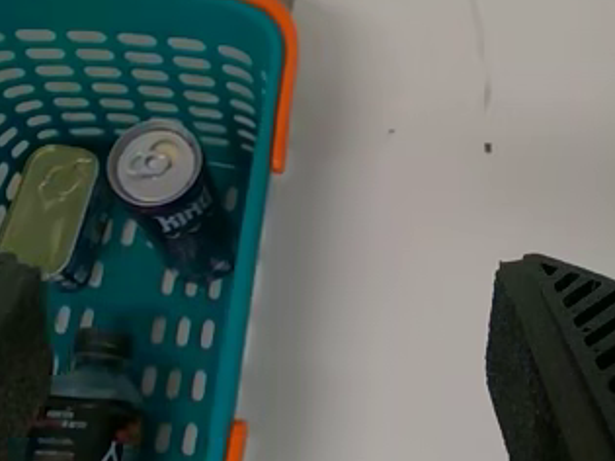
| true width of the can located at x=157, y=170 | 2 inches |
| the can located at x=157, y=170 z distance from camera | 17 inches |
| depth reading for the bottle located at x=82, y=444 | 18 inches |
